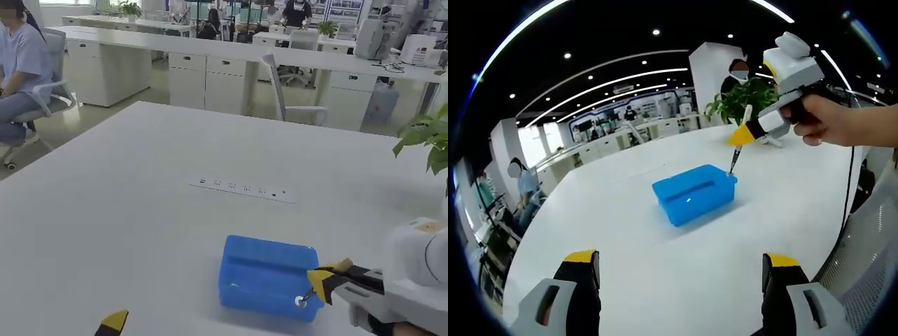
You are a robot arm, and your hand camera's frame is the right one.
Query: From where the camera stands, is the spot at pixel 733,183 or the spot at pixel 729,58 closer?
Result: the spot at pixel 733,183
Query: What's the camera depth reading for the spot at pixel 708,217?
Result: 29.9 cm
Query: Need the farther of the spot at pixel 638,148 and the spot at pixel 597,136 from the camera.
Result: the spot at pixel 597,136
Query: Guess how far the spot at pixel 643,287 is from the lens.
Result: 18.1 cm
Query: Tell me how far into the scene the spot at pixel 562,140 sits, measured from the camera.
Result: 414.1 cm
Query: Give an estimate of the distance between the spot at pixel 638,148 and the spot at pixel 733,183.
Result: 78.3 cm
